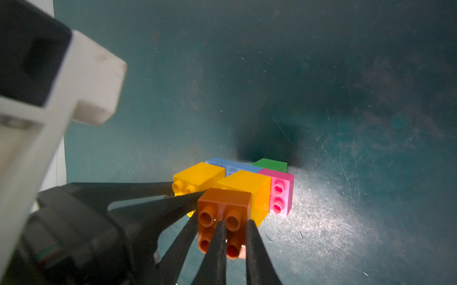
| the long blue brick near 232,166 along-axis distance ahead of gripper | 2.8 inches |
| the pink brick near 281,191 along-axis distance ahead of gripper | 1.5 inches |
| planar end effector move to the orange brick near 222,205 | 0.2 inches left, then 0.6 inches up |
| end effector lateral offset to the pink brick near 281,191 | 1.6 inches right |
